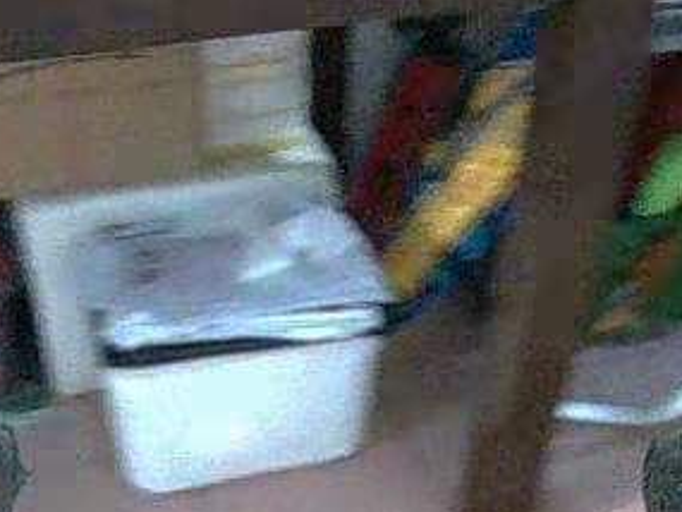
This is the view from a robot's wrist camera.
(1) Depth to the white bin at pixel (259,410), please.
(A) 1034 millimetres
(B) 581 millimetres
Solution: A
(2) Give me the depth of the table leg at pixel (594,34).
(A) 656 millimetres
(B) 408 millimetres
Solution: A
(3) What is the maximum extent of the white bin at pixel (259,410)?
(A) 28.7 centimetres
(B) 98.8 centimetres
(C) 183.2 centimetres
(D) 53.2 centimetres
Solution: A
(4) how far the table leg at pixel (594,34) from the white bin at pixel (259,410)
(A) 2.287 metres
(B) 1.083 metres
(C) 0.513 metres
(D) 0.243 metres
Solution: C
